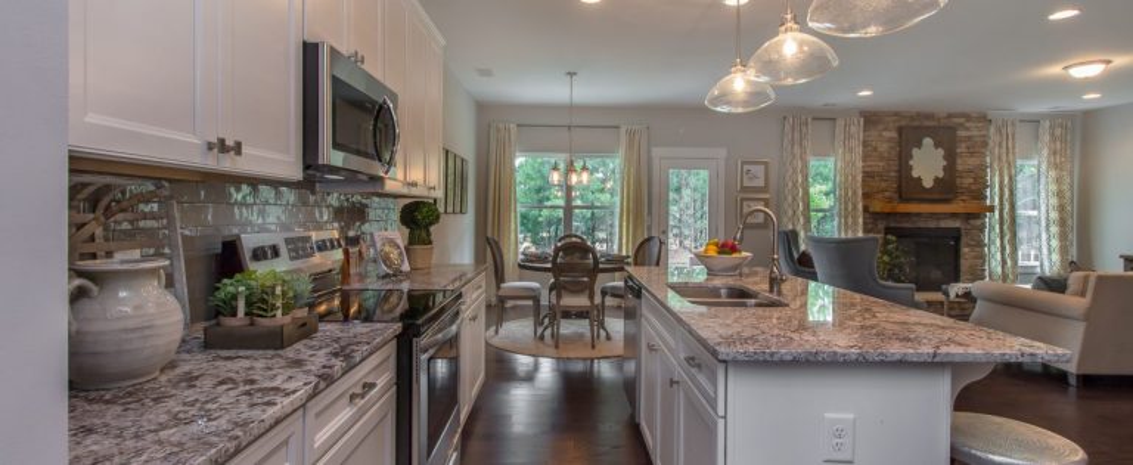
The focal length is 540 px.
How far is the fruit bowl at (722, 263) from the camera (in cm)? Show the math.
Edge pixels: (692, 255), (752, 255)
True size ≈ 31.0 cm
Size in pixels = 752 - 692 = 60 px
Distance = focal length × true size / size in pixels = 540 × 31.0 / 60 = 279.0 cm
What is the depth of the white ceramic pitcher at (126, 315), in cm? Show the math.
Edge pixels: (126, 258), (126, 385)
True size ≈ 22.6 cm
Size in pixels = 385 - 258 = 127 px
Distance = focal length × true size / size in pixels = 540 × 22.6 / 127 = 96.1 cm
